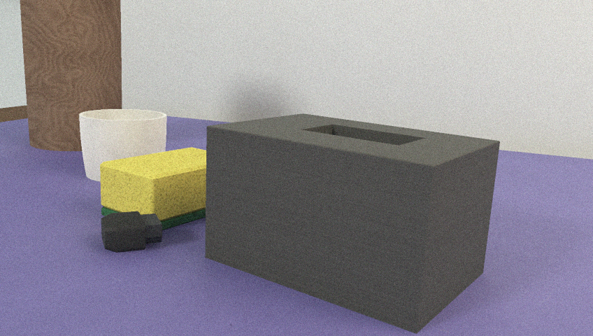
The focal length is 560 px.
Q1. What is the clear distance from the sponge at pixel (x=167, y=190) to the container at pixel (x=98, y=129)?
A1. Approx. 0.049 meters

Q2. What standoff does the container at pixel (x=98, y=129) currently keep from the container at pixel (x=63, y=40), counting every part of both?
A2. Approx. 0.077 meters

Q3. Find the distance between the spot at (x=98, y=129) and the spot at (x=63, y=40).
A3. Approx. 0.156 meters

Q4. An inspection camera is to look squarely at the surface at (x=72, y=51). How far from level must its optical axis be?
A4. Approx. 0°

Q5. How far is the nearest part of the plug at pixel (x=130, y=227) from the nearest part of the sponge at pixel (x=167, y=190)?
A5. Approx. 0.004 meters

